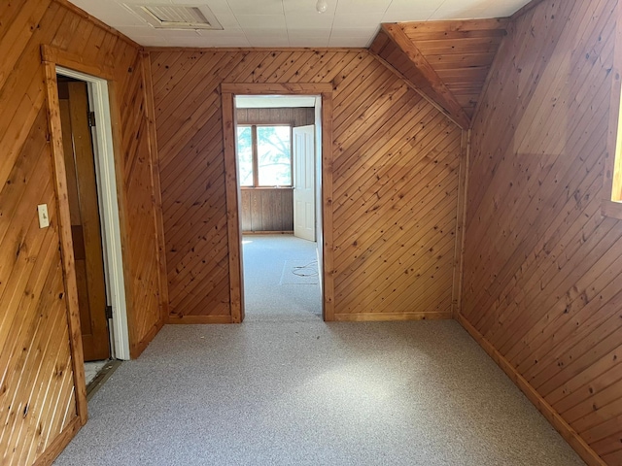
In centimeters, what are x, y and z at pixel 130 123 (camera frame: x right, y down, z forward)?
(-140, -85, 329)

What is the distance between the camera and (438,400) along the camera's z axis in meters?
2.67

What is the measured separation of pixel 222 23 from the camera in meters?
2.90

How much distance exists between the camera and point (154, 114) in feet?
11.9

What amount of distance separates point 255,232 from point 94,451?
21.2 feet

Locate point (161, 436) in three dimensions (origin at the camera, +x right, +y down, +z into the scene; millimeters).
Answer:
(-828, 1131, 2344)

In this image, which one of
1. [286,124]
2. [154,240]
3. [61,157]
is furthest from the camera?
[286,124]

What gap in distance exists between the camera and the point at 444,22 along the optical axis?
291cm

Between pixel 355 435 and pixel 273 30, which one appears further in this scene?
pixel 273 30

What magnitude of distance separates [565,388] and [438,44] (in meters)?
2.38

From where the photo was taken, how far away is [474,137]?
3516mm

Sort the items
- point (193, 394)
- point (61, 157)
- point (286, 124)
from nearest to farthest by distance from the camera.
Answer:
point (61, 157), point (193, 394), point (286, 124)

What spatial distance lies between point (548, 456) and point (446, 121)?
260 centimetres

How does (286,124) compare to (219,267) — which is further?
(286,124)

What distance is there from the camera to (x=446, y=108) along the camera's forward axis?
11.7ft

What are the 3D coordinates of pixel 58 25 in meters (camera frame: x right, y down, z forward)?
(-1.38, -1.13, 2.30)

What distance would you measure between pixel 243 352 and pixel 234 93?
7.17 feet

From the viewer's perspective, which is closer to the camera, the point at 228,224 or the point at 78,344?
the point at 78,344

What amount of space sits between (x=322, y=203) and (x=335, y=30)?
4.77 ft

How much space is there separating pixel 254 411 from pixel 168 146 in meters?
2.35

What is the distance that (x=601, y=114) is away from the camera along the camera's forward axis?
202 centimetres

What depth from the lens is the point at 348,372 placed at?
10.0 ft

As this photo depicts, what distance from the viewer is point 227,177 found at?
3746 millimetres
